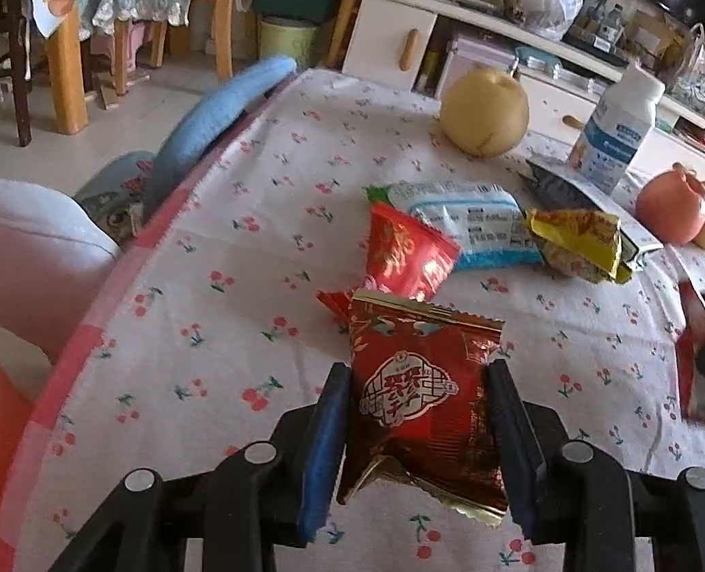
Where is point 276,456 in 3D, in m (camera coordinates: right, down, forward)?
(-0.016, 0.034, 0.079)

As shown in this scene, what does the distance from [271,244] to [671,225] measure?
34.7cm

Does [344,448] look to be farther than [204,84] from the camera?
No

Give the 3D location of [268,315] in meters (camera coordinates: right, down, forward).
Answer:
(-0.041, 0.014, 0.198)

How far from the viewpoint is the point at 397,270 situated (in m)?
0.20

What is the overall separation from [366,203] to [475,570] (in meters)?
0.22

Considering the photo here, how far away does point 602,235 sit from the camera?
22.3cm

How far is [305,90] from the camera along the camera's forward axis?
0.37 meters

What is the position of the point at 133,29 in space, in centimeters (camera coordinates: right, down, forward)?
(-85.5, -91.2, 118.3)

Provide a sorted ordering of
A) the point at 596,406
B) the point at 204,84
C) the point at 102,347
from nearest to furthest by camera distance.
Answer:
1. the point at 102,347
2. the point at 596,406
3. the point at 204,84

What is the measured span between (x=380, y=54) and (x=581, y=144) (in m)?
1.06

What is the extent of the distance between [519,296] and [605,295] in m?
0.08

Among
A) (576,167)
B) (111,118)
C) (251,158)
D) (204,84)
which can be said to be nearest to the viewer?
(251,158)

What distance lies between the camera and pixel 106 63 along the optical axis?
1.23m

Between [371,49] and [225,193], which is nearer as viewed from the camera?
[225,193]

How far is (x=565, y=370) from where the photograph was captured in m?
0.20

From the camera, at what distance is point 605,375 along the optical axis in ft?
0.68

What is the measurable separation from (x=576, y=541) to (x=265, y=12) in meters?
1.54

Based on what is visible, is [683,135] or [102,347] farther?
[683,135]

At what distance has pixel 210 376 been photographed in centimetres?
17.2

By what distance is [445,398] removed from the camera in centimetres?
10.3

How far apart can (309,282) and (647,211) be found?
32.2cm

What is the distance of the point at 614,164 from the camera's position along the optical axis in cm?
31.0
